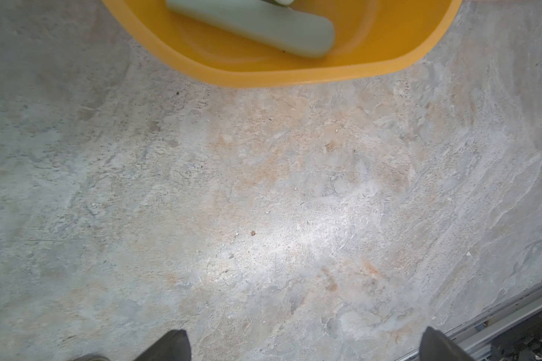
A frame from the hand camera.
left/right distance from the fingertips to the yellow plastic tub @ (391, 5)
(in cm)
5.3 cm to the right.
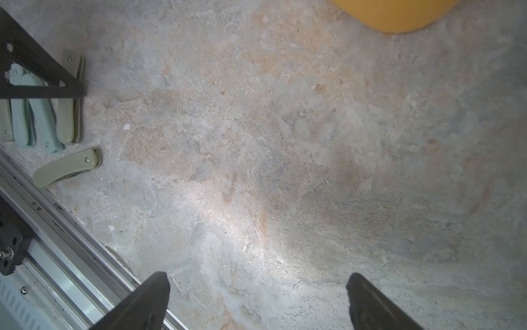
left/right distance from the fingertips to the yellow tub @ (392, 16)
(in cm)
9.0 cm to the right.
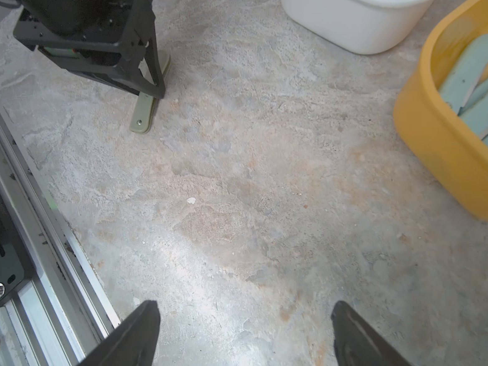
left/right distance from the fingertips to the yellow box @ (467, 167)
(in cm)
15.8 cm to the right.
